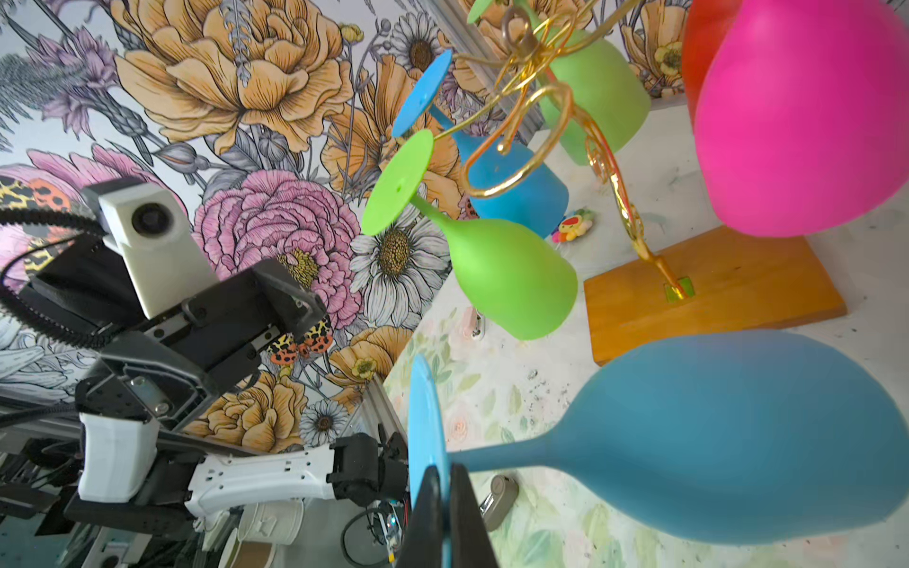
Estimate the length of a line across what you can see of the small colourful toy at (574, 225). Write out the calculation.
Actual span ~ 7.5 cm
Edges: (560, 242), (588, 209)
Apparent span = sqrt((588 - 560)**2 + (242 - 209)**2) = 43 px
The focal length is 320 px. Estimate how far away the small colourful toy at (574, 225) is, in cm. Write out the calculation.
Depth = focal length * actual span / apparent span = 320 * 7.5 / 43 = 55.8 cm
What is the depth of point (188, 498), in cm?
42.1
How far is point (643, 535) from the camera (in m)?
0.308
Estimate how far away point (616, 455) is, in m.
0.112
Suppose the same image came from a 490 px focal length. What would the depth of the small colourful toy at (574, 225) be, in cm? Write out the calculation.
Depth = focal length * actual span / apparent span = 490 * 7.5 / 43 = 85.5 cm
